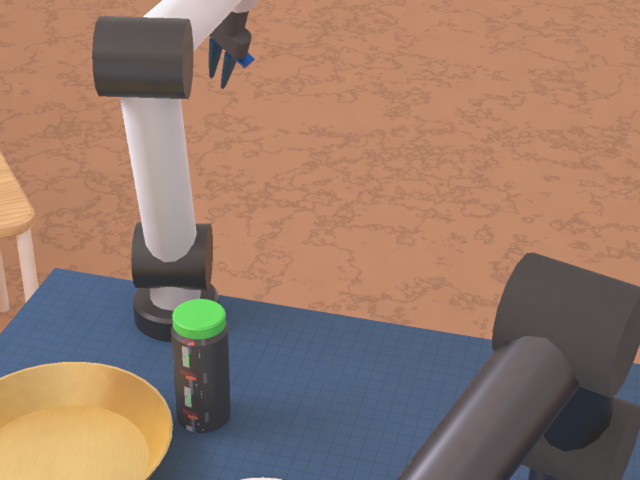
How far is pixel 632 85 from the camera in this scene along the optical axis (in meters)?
3.814

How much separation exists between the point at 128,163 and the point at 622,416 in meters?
2.499

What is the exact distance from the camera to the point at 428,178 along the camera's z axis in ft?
10.627

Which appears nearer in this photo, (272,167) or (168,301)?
(168,301)

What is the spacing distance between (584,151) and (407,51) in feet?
2.913

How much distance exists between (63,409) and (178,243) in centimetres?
22.9

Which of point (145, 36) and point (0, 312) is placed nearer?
point (145, 36)

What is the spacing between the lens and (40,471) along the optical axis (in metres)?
1.191

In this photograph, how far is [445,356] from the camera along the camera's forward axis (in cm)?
137.7

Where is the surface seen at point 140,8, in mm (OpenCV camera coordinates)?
(-686, -885, 4332)

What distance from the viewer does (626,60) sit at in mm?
3994

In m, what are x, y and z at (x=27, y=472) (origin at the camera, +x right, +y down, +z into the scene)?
(-0.307, 0.244, 1.189)

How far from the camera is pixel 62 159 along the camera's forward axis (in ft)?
10.805

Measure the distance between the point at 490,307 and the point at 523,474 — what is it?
4.966 ft

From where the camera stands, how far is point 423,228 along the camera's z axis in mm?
3007

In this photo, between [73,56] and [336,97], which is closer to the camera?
[336,97]

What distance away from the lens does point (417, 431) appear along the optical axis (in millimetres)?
1261
